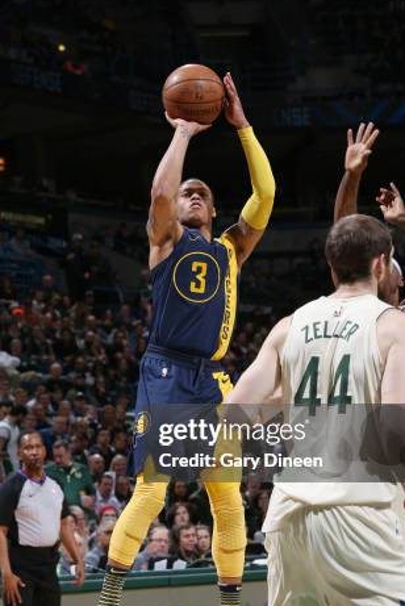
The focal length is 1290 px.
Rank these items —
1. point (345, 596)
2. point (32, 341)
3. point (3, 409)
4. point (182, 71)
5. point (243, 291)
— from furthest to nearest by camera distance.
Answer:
point (243, 291), point (32, 341), point (3, 409), point (182, 71), point (345, 596)

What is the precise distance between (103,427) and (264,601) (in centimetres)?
490

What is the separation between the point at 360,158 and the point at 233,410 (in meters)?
2.29

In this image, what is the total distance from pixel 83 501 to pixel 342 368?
9.30 m

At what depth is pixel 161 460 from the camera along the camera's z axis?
6.57 m

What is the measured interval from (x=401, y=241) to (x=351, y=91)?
12.4 ft

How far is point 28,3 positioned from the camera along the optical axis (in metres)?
28.3

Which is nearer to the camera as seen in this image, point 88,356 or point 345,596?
point 345,596

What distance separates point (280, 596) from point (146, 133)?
89.7ft

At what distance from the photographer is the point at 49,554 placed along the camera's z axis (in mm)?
9869

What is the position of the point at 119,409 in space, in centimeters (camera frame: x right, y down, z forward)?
(-112, 143, 1729)

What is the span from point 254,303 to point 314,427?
922 inches

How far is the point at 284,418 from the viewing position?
196 inches

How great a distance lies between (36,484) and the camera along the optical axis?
10.0 metres

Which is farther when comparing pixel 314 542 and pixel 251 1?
pixel 251 1

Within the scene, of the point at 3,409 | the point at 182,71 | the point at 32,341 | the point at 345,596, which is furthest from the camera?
the point at 32,341

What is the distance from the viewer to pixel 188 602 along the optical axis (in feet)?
38.1

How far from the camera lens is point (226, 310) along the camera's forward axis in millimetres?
6980

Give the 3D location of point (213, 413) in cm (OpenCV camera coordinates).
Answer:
(6, 59, 683)

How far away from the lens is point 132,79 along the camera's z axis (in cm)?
2900

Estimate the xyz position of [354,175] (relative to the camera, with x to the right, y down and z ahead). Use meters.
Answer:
(0.81, -0.68, 6.87)

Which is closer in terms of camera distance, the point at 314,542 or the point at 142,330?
the point at 314,542

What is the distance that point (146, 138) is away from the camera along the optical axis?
32.1m
